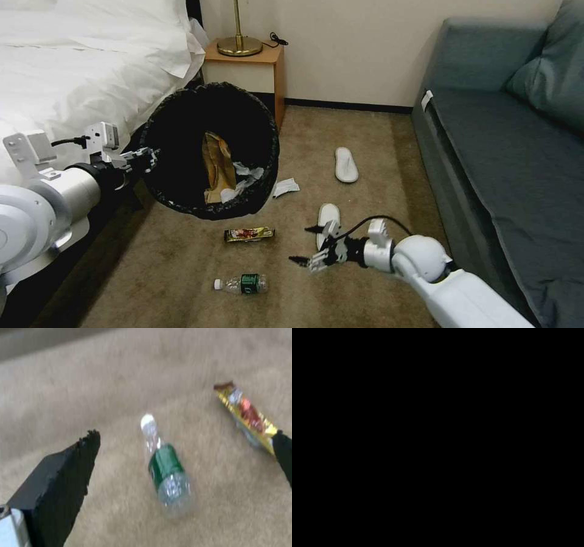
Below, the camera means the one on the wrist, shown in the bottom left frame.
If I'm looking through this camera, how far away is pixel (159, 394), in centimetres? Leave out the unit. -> 55.1
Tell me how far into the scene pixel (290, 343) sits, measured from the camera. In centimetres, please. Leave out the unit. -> 57.2
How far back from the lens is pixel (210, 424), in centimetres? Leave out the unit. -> 47.4
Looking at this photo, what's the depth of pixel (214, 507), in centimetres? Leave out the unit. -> 37.5
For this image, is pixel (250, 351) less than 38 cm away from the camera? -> No
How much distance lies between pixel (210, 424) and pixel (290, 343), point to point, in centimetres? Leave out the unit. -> 34.4
